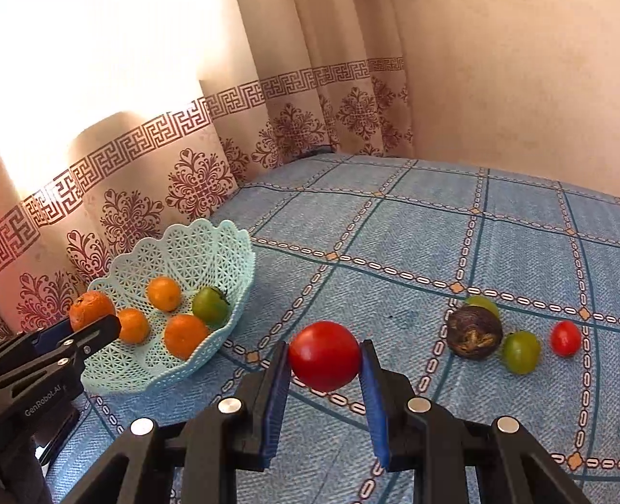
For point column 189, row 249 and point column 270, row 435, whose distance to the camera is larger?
point column 189, row 249
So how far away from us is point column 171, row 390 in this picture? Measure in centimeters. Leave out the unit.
21.1
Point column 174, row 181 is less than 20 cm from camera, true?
no
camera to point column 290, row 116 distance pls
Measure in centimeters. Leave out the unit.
60.3
